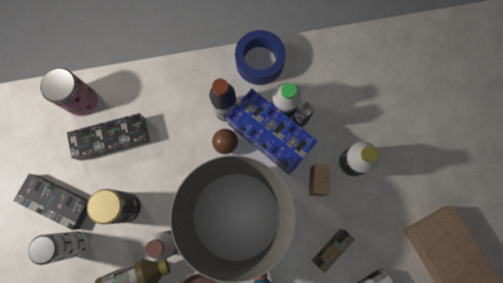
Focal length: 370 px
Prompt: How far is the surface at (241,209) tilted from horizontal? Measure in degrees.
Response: 0

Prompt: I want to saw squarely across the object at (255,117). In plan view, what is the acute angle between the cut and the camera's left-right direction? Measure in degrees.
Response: 49

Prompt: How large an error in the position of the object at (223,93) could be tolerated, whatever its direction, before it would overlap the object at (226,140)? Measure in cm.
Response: 2.3

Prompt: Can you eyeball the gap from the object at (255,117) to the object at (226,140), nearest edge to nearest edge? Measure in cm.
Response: 0.7

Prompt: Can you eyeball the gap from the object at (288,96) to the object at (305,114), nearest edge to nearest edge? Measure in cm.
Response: 0.8

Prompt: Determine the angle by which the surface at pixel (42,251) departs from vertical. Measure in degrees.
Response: 90

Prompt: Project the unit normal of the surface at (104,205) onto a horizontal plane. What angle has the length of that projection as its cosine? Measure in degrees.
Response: 90

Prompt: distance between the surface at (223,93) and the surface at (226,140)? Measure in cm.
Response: 12.3

